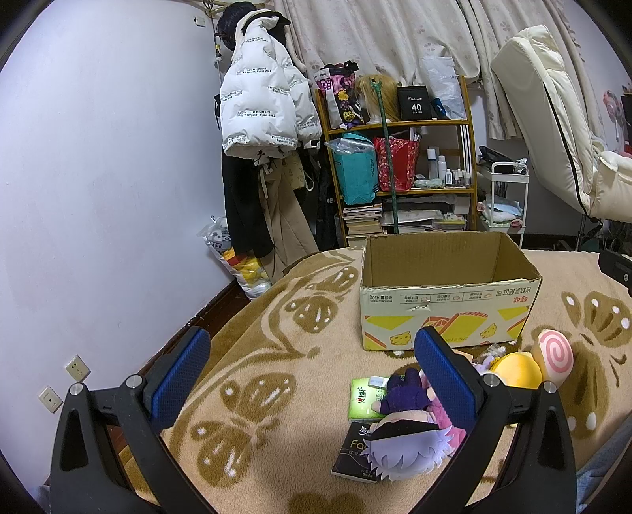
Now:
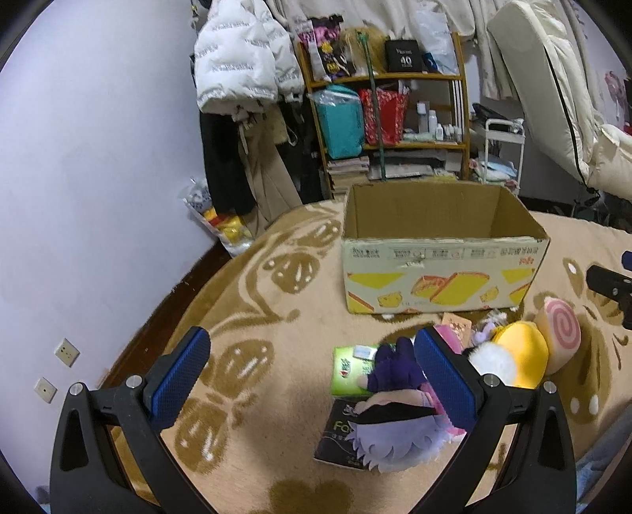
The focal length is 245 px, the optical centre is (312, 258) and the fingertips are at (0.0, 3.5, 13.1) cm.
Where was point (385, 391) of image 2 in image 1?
[395, 412]
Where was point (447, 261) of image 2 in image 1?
[449, 303]
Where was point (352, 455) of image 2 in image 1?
[366, 468]
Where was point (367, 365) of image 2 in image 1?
[380, 392]
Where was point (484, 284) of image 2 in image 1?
[483, 322]
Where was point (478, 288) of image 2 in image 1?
[478, 325]
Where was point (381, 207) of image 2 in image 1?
[394, 258]
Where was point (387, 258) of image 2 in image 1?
[398, 303]
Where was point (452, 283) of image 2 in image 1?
[455, 322]
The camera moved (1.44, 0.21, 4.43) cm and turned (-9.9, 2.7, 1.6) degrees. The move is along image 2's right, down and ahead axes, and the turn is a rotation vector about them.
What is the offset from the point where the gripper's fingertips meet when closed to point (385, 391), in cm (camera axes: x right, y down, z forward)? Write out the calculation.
Same point in image 1: (395, 412)
Lens distortion: too large to triangulate
Estimated depth: about 16.8 cm
Right of the camera: about 5.8 cm
Down from the camera: about 10.7 cm
Offset = (right, down, depth) - fingertips = (5.8, 10.7, 16.8) - (0.0, 3.5, 13.1) = (5.8, 7.2, 3.7) cm
If I closed now, would that point be between the fingertips? no
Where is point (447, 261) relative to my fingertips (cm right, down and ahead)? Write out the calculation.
Same point in image 1: (449, 303)
Lens distortion: too large to triangulate
Estimated depth: about 21.6 cm
Right of the camera: about 13.4 cm
Down from the camera: about 0.3 cm
Offset = (right, down, depth) - fingertips = (13.4, 0.3, 21.6) - (0.0, 3.5, 13.1) = (13.4, -3.2, 8.5) cm
If I closed now, would that point be between the fingertips? no
